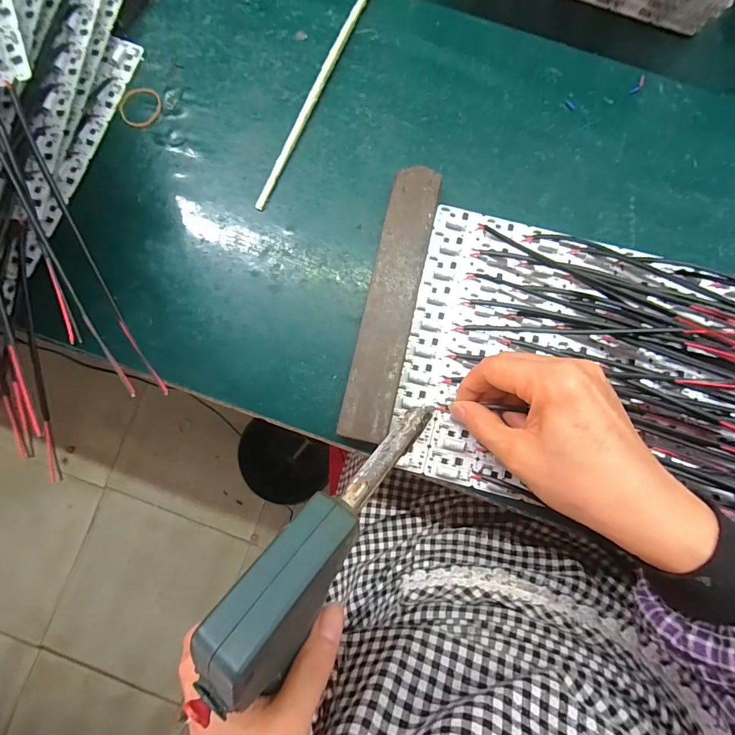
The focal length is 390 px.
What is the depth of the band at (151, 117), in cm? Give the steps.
Opposite edges: (118, 108), (162, 108)
Real size ~ 3.6 cm
Apparent size = 162 - 118 = 44 px
Depth = focal length * real size / apparent size = 390 * 3.6 / 44 = 31.9 cm
